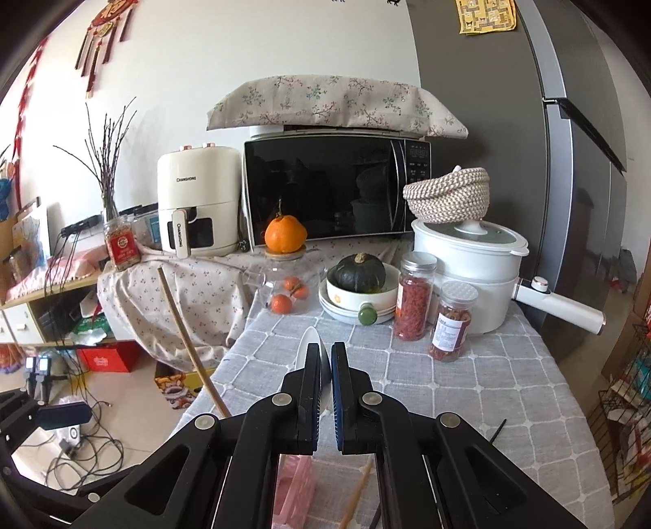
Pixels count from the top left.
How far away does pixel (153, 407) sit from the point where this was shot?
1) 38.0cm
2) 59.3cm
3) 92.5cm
2
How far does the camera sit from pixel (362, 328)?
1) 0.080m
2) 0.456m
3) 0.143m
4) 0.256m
2
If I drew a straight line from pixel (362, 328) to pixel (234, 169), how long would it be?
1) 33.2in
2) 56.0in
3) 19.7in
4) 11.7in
3
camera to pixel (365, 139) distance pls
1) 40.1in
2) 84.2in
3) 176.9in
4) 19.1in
4
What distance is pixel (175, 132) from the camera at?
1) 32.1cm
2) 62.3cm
2
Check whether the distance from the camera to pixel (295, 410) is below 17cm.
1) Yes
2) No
1
